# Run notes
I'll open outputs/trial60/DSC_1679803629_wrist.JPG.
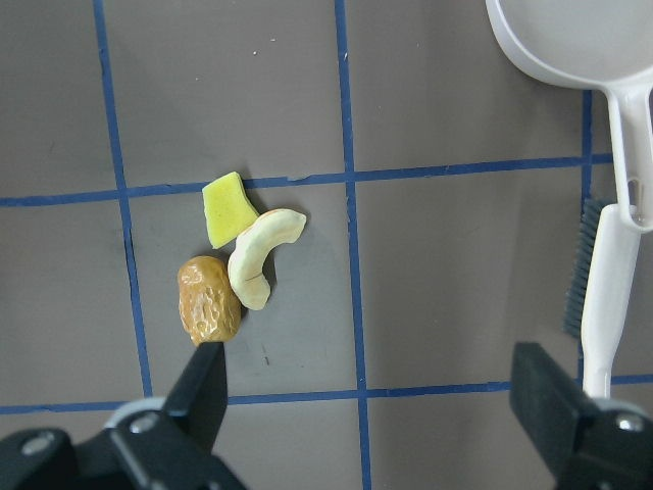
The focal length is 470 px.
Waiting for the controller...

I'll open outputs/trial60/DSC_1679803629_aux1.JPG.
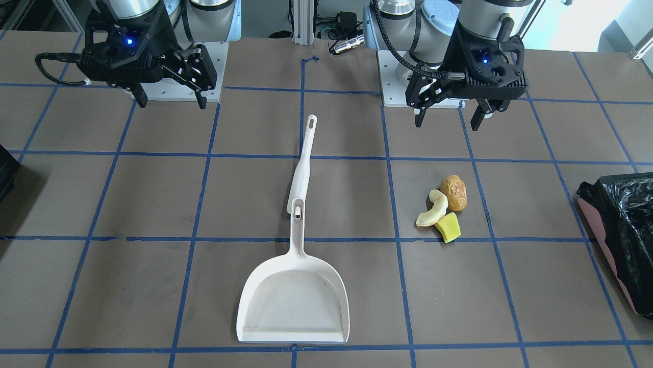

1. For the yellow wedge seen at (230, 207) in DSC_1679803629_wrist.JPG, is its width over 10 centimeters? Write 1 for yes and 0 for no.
0
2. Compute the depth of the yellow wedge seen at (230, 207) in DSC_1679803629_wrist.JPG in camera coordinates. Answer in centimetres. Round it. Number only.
49
